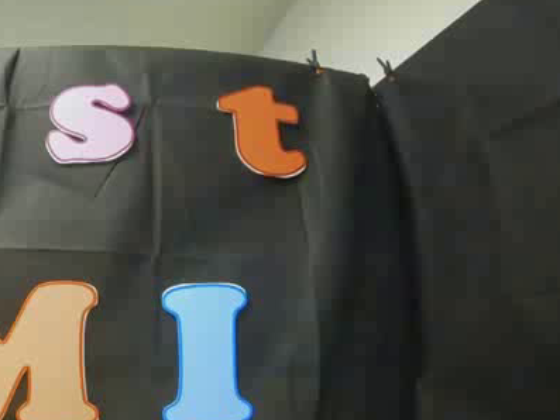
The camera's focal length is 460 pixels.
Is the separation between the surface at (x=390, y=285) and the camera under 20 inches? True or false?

False.

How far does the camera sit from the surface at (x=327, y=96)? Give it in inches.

51.8 inches.

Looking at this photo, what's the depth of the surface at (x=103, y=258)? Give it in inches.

31.5 inches.

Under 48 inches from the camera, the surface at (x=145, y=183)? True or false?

True.

